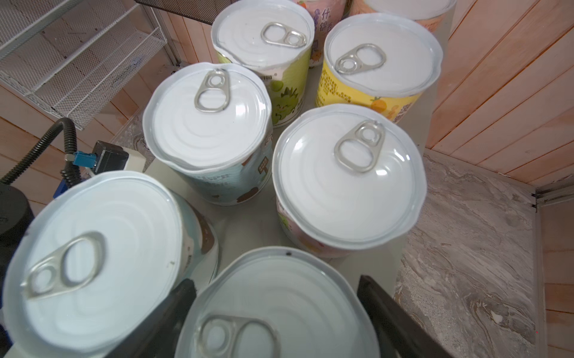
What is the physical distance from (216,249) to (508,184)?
75.4 cm

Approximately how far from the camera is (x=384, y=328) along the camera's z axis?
2.95 inches

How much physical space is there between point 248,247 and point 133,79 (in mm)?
775

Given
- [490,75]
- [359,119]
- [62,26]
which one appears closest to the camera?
[359,119]

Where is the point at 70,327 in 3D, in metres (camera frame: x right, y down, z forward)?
(-0.080, 0.057, 0.080)

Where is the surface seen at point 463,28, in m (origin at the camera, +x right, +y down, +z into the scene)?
(0.350, -0.253, 0.367)

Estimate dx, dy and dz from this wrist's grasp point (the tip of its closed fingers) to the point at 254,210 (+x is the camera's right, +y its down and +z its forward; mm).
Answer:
(-13, -25, 64)

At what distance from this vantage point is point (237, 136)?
4.47 inches

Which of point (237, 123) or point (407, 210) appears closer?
point (407, 210)

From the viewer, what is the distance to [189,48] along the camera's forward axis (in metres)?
0.699

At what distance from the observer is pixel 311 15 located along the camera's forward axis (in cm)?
17.0

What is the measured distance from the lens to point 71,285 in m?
0.084

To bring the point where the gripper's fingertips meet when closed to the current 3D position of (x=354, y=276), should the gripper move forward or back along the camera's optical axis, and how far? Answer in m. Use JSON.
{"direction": "forward", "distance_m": 0.043}

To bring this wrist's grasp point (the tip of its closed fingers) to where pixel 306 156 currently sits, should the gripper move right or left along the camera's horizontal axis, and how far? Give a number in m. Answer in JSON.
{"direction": "right", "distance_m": 0.019}

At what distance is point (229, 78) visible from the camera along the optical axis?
130 millimetres

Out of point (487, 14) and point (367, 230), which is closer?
point (367, 230)

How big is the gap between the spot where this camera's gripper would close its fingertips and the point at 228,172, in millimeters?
59

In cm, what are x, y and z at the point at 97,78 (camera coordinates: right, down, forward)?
(-47.3, -24.7, 54.0)

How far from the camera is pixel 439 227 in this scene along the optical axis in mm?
486

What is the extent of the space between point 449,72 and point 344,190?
0.521 m

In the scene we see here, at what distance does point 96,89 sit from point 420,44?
67.1 cm

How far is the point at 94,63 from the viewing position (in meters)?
0.546

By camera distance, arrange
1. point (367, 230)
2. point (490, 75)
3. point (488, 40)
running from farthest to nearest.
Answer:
1. point (490, 75)
2. point (488, 40)
3. point (367, 230)

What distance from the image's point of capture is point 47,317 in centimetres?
8.1

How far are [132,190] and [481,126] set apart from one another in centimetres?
70.1

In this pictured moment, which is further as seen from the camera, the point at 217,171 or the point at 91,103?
the point at 91,103

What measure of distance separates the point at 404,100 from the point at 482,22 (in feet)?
1.377
